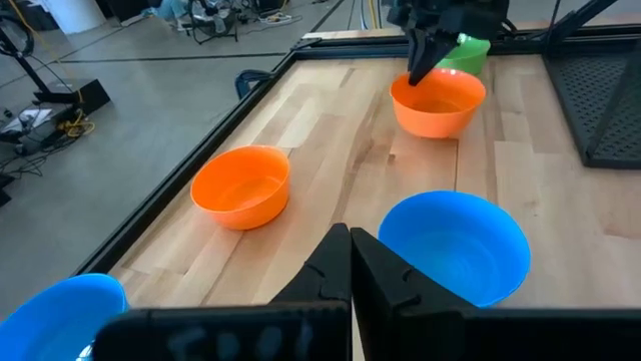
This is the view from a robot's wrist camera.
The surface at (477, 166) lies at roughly 15.7 inches from the camera.
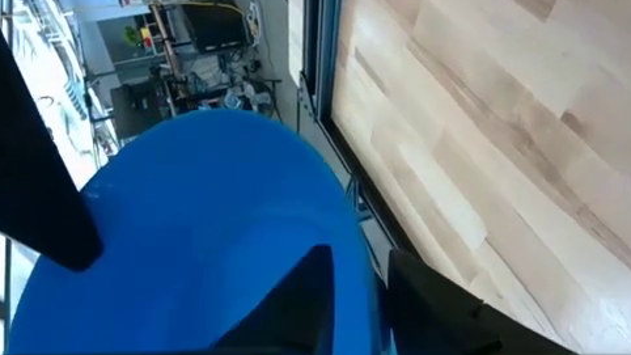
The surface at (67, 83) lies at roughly 154.5 inches from the camera.
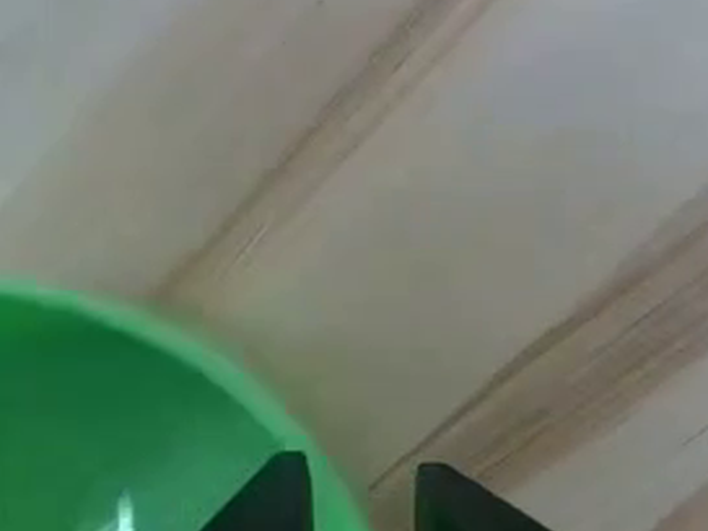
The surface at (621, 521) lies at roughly 6.4 inches from the camera.
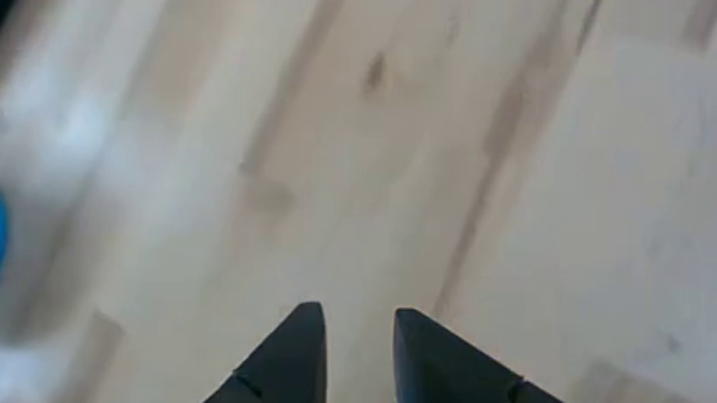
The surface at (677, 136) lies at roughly 9.1 inches from the camera.
